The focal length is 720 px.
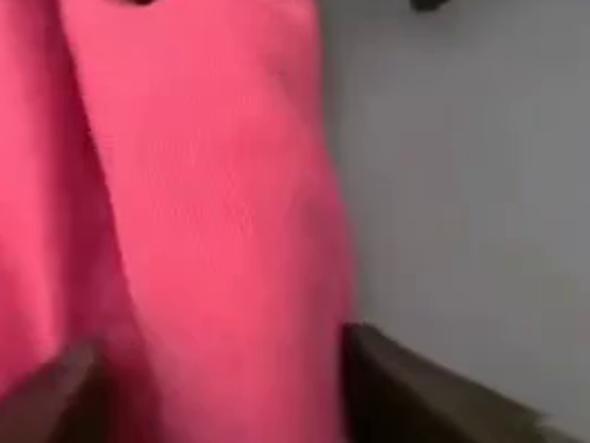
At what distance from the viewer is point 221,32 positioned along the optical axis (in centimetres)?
11.0

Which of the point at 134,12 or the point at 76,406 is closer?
the point at 76,406

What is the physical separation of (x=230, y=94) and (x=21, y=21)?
0.131ft

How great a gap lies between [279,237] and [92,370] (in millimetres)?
33

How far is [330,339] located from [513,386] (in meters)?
0.03

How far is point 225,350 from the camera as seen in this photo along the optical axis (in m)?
0.10

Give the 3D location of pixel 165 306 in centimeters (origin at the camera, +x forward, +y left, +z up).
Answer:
(10.2, 1.9, -1.2)

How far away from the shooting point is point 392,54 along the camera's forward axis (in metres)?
0.13

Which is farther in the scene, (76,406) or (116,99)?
(116,99)

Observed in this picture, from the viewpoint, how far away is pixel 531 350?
11.4cm

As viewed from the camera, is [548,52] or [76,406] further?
[548,52]

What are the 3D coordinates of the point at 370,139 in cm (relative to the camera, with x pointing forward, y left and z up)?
(12.5, -1.2, 1.4)

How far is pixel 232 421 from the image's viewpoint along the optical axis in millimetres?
99

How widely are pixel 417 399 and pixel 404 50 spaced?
0.222 ft

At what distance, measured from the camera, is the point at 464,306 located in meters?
0.12

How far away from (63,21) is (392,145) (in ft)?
0.19

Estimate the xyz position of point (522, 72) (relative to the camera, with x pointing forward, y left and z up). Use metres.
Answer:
(0.129, -0.036, 0.024)

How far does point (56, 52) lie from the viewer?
11.8cm

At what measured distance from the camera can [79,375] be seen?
0.274ft

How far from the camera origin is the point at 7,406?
2.90 inches

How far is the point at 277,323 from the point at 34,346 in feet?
0.13
